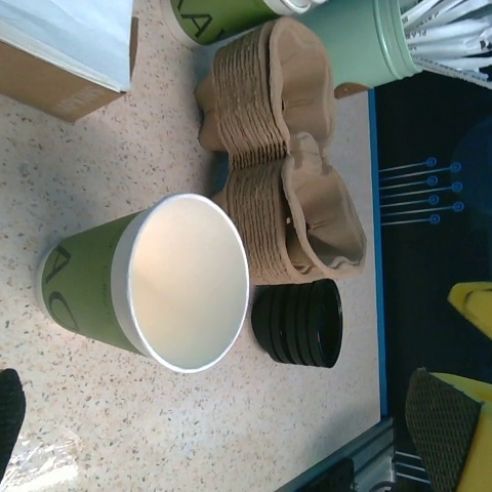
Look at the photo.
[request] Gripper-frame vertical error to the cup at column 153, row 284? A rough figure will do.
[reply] 65mm down
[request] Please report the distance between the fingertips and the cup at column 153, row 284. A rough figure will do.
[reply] 166mm
